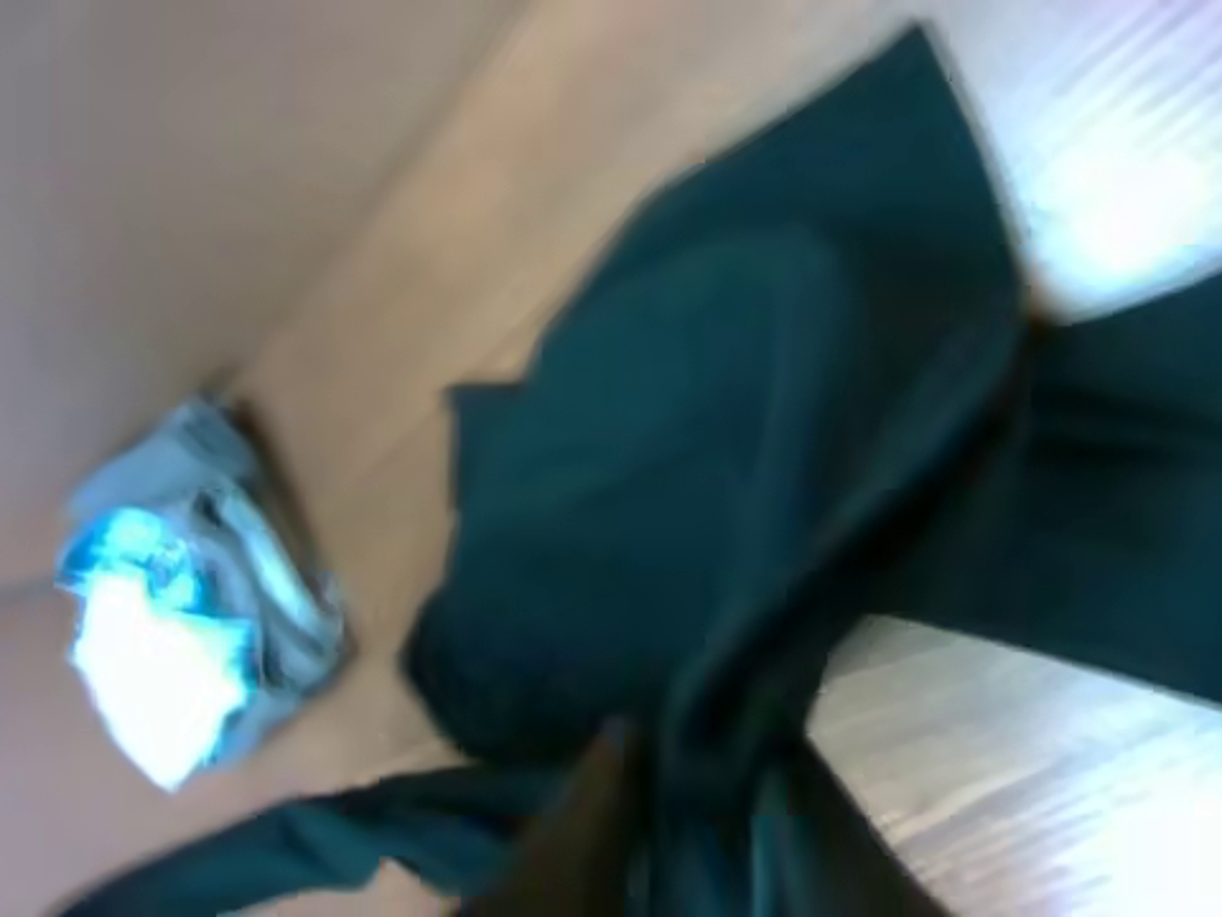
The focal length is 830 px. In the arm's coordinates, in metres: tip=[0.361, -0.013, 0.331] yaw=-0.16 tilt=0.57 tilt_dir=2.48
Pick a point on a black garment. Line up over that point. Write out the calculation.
Black garment: at (1182, 492)
Going straight down, the gripper lands at: (1058, 431)
Gap right in the image ≈ 0.051 m
Gap up in the image ≈ -0.023 m
Image right, in the arm's axes = (cos(yaw), sin(yaw)) = (cos(-0.16), sin(-0.16)) = (0.987, -0.159)
Image up, in the arm's axes = (-sin(yaw), cos(yaw)) = (0.159, 0.987)
Move = gap right × image right + gap up × image up = 0.051 × (0.987, -0.159) + (-0.023) × (0.159, 0.987) = (0.047, -0.031) m
Target = tip + move = (0.361, -0.013) + (0.047, -0.031) = (0.408, -0.044) m
Distance to move = √(0.047² + (-0.031)²) = 0.056 m
Lined up already (within 0.02 m)? 0.056 ≥ 0.02, so no
